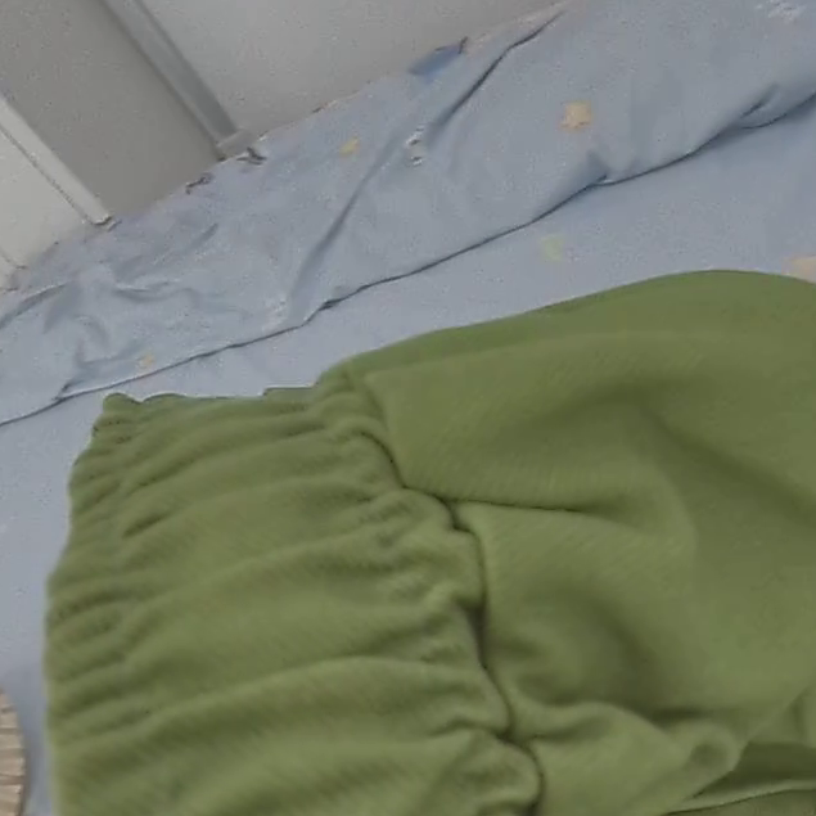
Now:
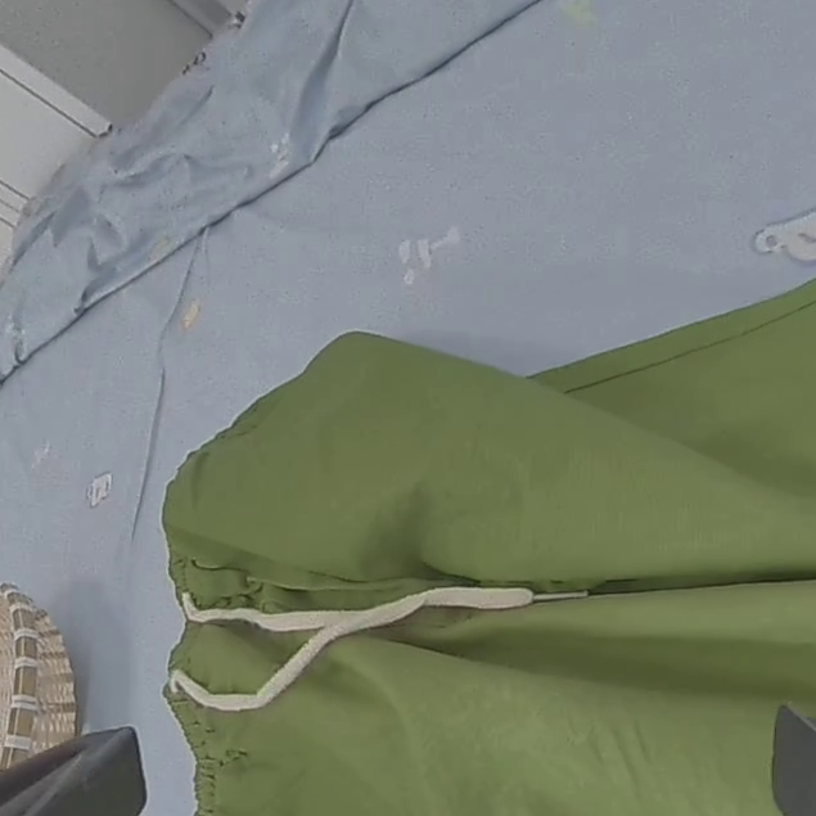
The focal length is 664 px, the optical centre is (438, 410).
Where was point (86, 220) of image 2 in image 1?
[78, 315]
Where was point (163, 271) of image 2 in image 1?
[148, 386]
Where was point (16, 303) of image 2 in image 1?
out of view
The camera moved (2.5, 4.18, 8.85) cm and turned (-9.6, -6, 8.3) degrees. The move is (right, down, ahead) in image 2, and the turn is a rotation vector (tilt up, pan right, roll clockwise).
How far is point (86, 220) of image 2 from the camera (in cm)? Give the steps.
In image 1: (78, 315)
Lens distortion: too large to triangulate
Depth ≈ 81.9 cm
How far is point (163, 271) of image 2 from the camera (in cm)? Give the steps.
In image 1: (148, 386)
Lens distortion: too large to triangulate
Depth ≈ 70.9 cm
